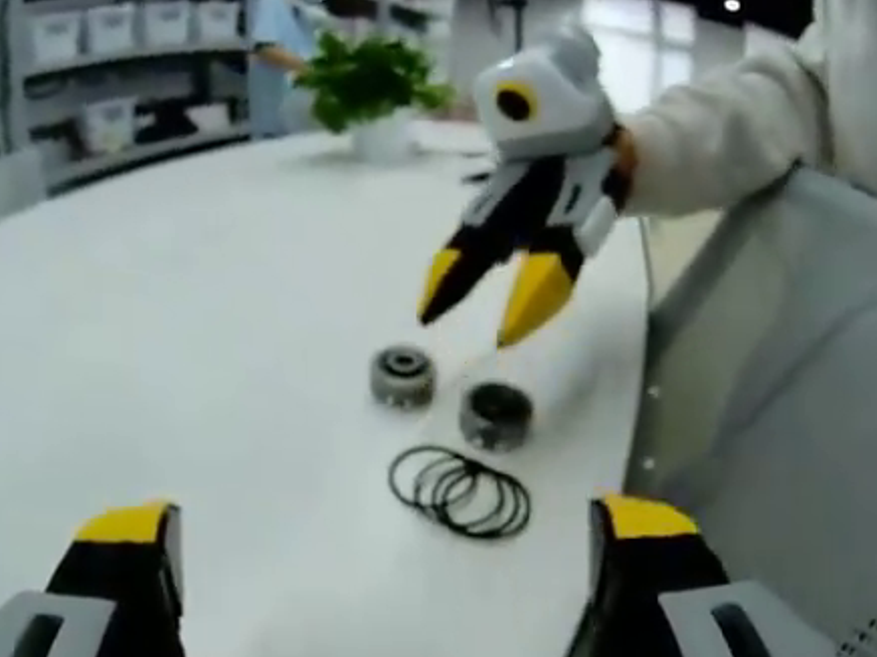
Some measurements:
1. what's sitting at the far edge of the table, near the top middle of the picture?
it's a leafy green plant in a white pot.
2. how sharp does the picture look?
pretty soft and blurry
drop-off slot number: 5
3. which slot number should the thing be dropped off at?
slot 5
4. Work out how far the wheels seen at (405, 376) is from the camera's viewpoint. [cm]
25.2 cm
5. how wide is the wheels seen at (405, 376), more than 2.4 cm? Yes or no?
yes
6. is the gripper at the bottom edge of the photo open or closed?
wide open
